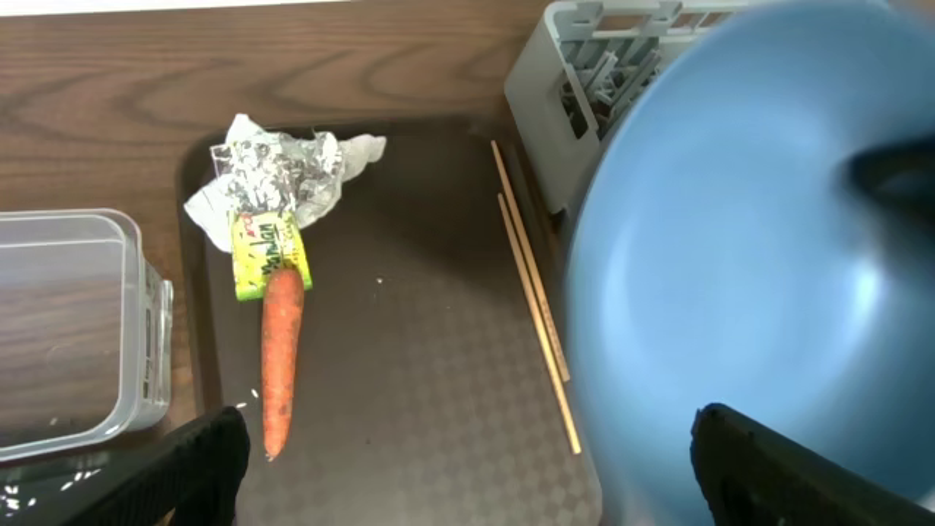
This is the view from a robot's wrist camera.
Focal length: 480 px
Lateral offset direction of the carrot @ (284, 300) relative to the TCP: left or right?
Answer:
Left.
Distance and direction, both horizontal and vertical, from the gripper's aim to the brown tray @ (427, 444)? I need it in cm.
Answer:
Left by 3.4 cm; down by 21.6 cm.
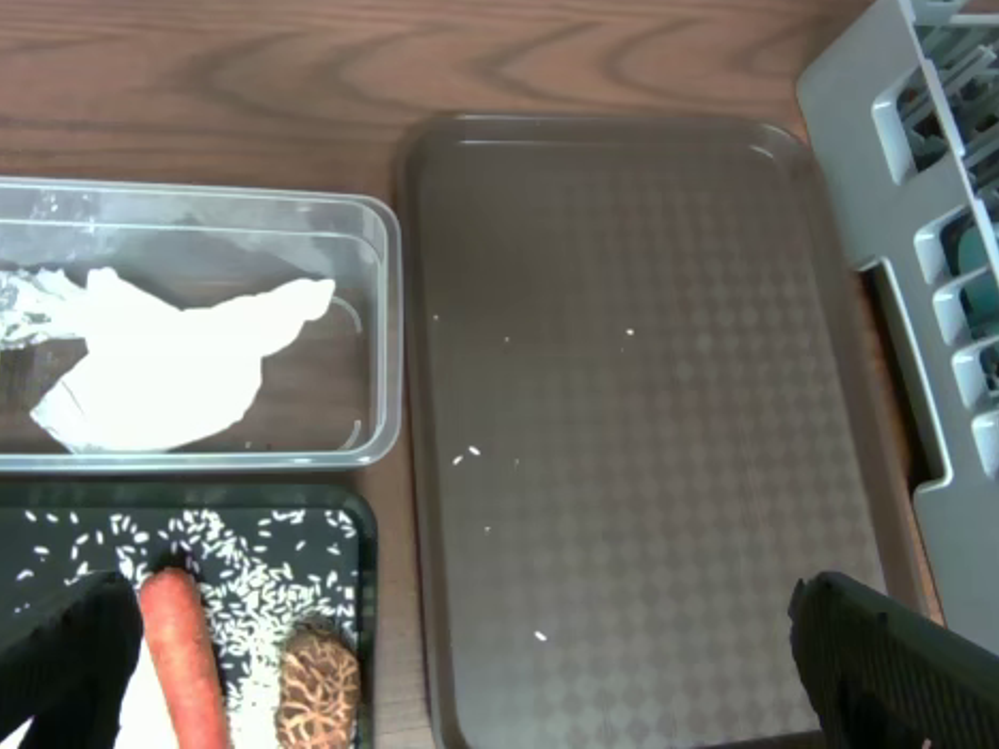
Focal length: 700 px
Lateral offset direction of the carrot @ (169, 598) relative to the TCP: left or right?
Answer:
Left.
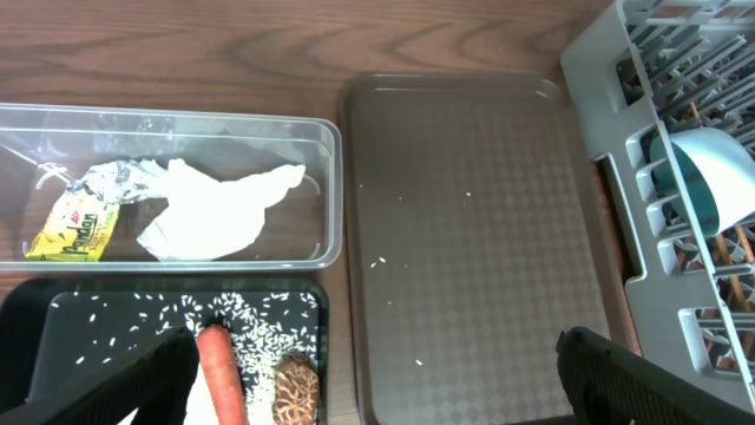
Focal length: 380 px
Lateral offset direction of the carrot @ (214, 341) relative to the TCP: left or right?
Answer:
Left.
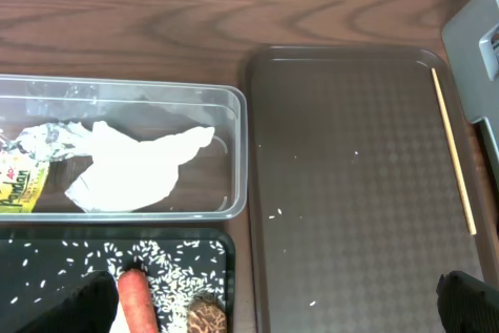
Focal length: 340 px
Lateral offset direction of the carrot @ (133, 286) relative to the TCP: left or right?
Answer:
Left.
